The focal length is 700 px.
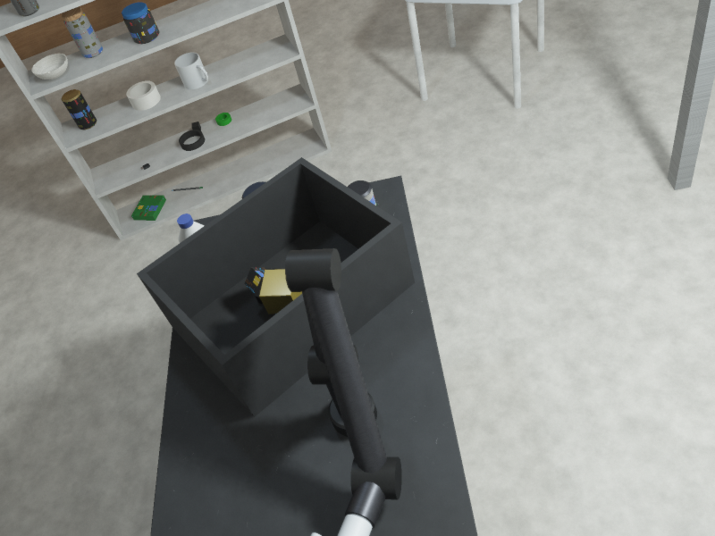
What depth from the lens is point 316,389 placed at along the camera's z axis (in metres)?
1.25

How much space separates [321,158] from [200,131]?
1.536ft

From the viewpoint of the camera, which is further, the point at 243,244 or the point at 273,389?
the point at 243,244

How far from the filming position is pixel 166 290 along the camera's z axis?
1341mm

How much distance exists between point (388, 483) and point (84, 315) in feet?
5.64

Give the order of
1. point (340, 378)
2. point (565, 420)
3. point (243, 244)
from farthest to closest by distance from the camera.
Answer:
point (565, 420) > point (243, 244) > point (340, 378)

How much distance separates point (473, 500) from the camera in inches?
67.77

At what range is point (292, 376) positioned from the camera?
49.37 inches

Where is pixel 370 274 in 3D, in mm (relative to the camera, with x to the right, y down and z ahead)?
(23, 12, 1257)

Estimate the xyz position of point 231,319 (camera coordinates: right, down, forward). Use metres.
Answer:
(-0.251, 0.103, 1.395)

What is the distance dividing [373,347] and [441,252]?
1.03m

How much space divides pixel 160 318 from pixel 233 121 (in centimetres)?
78.9

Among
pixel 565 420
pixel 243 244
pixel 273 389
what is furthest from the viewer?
pixel 565 420

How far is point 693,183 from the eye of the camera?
225.2cm

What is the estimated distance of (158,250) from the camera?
8.367 ft

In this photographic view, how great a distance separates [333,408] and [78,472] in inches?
46.22

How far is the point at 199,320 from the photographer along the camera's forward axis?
1.41 m

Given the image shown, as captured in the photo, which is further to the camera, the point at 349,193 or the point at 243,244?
the point at 243,244

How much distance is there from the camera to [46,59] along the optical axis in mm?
2216

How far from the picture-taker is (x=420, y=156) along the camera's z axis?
2603 mm

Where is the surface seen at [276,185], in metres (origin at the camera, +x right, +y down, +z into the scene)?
(-0.162, -0.165, 1.394)

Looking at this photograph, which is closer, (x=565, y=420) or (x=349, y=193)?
(x=349, y=193)

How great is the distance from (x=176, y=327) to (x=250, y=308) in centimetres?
15.1
